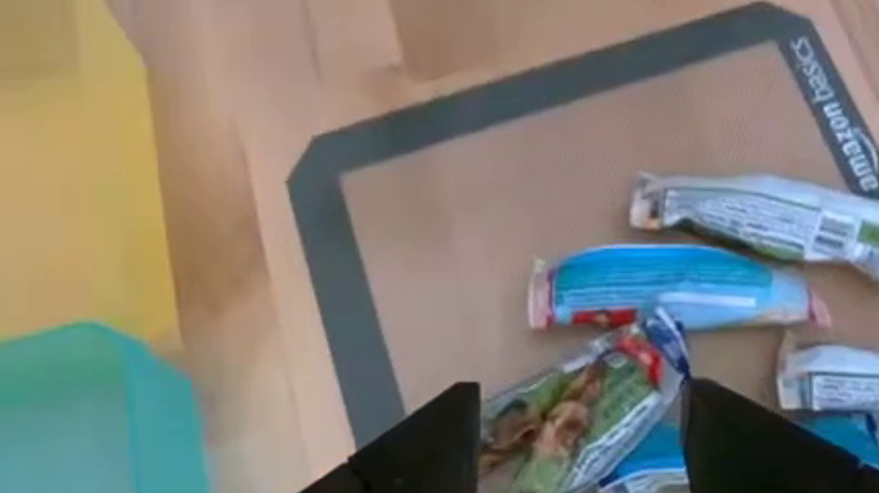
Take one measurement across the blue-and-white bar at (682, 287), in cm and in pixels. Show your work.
Physical size ≈ 12.7 cm
Endpoints: (530, 287), (808, 287)
Size in pixels = 808 - 530 = 278 px
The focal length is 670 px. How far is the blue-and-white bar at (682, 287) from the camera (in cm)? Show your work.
Depth = focal length · physical size / size in pixels = 670 · 12.7 / 278 = 30.6 cm
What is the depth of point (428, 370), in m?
0.320
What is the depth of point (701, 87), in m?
0.353
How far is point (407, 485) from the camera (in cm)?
6.9
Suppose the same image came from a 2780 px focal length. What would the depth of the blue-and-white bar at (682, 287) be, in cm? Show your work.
Depth = focal length · physical size / size in pixels = 2780 · 12.7 / 278 = 127.0 cm
